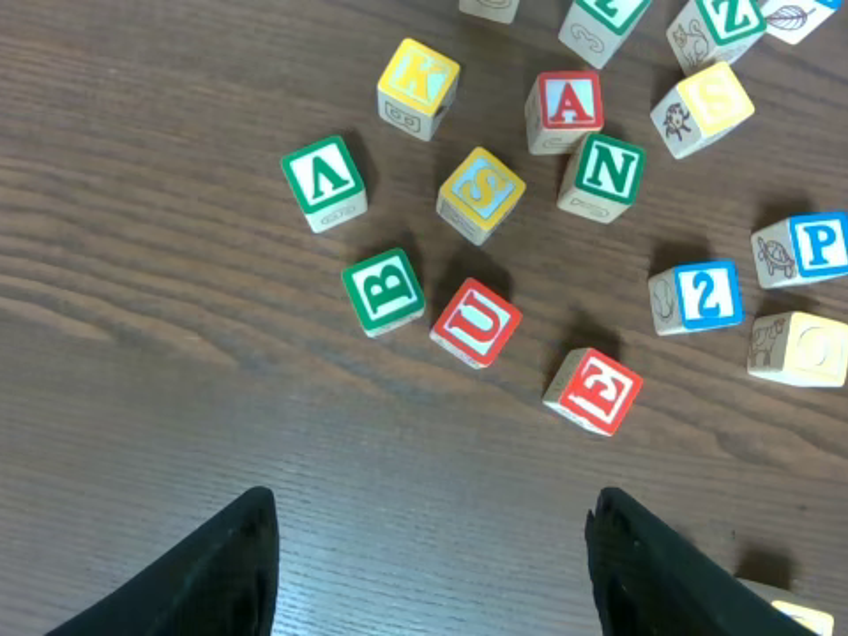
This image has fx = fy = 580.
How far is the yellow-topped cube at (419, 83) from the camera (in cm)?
27.6
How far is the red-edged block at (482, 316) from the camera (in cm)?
26.1
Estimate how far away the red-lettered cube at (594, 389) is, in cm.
25.9
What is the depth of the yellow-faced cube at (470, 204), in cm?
27.2
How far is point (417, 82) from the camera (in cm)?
26.7
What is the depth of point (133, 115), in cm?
28.9
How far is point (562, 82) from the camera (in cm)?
27.1
